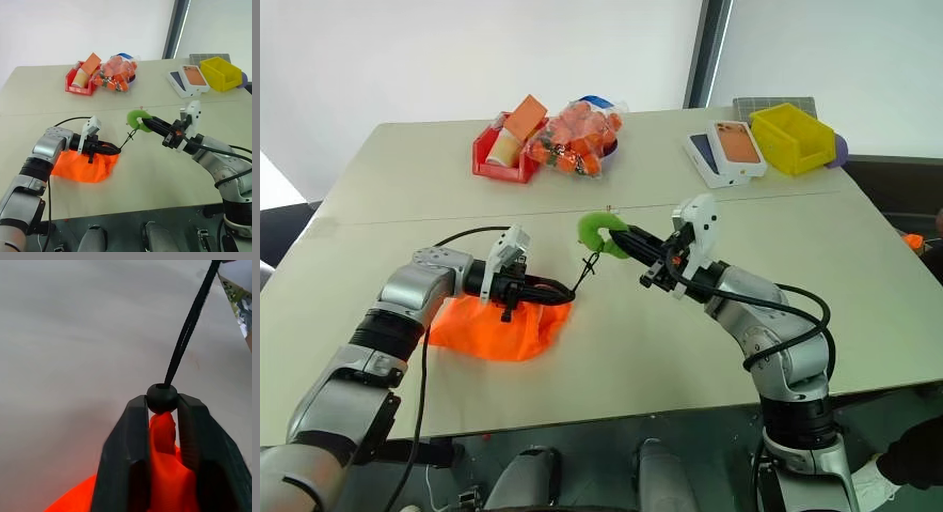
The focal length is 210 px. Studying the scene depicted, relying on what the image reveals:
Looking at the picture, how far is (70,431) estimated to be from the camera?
0.124 metres

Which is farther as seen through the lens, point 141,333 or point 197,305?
point 141,333

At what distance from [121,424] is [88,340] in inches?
4.40

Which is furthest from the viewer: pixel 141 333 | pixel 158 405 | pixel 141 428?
pixel 141 333

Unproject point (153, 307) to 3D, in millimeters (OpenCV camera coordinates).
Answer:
(32, -91, 238)

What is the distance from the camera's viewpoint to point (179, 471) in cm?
6.6

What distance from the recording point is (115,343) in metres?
0.178

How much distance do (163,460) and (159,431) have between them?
0.056 feet

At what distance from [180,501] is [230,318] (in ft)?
1.046

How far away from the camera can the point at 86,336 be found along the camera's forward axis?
0.172 metres

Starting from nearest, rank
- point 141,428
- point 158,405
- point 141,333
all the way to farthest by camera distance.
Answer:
point 141,428 → point 158,405 → point 141,333

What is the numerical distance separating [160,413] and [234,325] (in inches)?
10.58

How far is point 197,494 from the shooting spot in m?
0.062

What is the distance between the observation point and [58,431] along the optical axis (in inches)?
4.83

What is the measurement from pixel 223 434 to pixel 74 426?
0.286 feet

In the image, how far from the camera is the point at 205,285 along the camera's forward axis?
7.8 centimetres

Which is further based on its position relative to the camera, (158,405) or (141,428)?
(158,405)

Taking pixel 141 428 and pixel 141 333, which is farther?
pixel 141 333

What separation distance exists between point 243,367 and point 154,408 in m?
0.190

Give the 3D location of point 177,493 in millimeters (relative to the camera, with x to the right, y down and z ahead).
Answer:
(16, 33, 62)

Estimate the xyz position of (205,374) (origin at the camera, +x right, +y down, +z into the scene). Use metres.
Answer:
(0.078, -0.011, 0.199)

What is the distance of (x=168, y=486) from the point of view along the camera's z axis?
0.063 metres

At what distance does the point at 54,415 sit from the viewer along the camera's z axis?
12.7cm
